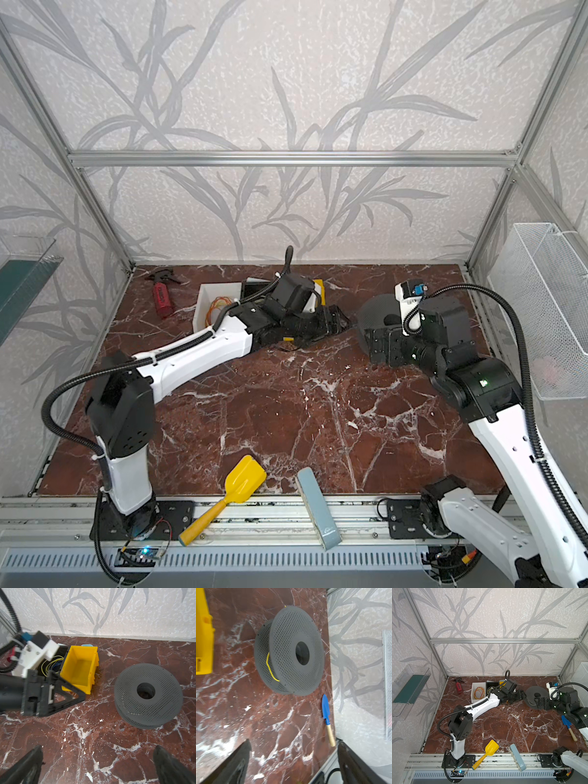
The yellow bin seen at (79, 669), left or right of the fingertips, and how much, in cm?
left 7.3
